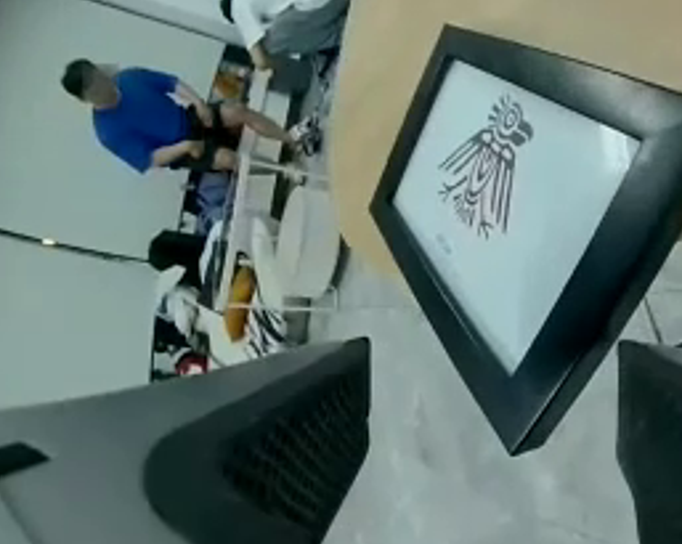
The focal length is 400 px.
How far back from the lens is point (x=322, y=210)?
Approximately 5.1 ft
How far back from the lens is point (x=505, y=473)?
Approximately 2.5 ft
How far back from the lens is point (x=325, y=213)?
Approximately 5.1 ft
